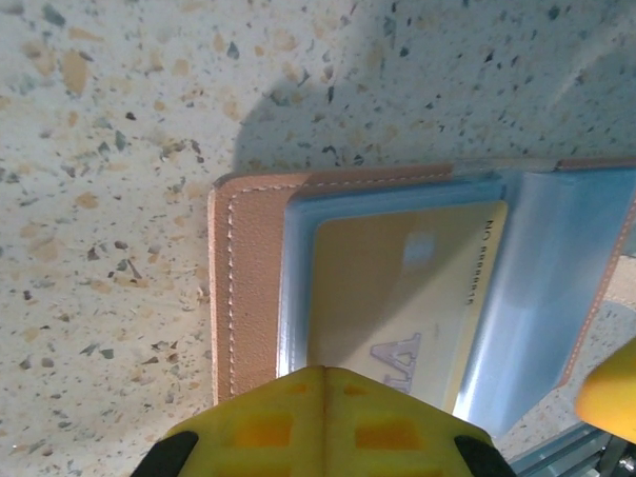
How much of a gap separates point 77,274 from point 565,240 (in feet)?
0.429

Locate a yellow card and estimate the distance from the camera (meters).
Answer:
(403,295), 0.099 meters

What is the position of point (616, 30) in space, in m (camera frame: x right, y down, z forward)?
(0.085, -0.060, 0.116)

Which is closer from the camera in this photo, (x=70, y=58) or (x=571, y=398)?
(x=70, y=58)

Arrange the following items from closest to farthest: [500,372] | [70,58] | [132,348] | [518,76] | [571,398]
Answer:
[70,58] → [132,348] → [518,76] → [500,372] → [571,398]

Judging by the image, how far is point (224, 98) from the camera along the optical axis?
0.072 m

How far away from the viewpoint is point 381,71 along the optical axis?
0.278ft

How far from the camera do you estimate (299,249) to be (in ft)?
0.270

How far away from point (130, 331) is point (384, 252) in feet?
0.180

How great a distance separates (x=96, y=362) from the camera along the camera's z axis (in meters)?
0.079

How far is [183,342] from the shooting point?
87 millimetres

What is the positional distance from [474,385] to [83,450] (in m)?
0.114

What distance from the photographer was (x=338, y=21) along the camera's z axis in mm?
76

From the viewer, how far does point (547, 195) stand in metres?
0.115

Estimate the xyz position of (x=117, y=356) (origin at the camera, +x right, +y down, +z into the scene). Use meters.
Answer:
(-0.040, 0.023, 0.081)

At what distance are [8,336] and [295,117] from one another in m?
0.064

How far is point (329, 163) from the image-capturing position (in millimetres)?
87

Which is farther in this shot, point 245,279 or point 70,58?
point 245,279
